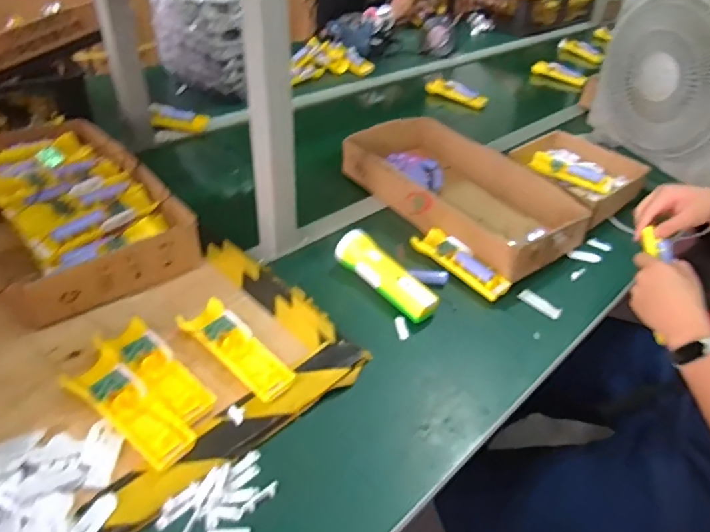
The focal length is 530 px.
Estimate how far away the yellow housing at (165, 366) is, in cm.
58.8
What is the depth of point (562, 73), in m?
1.613
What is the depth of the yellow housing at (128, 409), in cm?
54.8
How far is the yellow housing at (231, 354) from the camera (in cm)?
61.9
